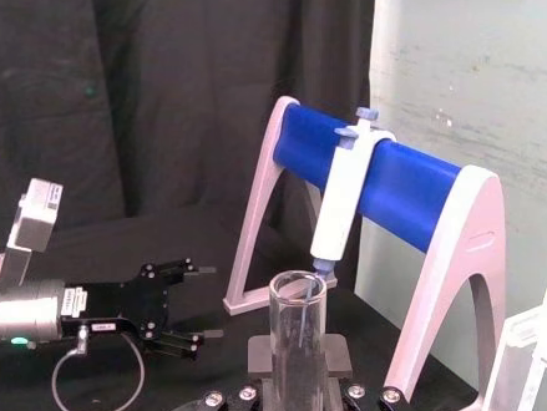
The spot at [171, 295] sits 0.67 m from the camera.
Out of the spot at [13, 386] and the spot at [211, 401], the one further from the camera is the spot at [13, 386].
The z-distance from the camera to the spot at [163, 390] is 0.51 m.
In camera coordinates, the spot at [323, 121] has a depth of 0.50 m.
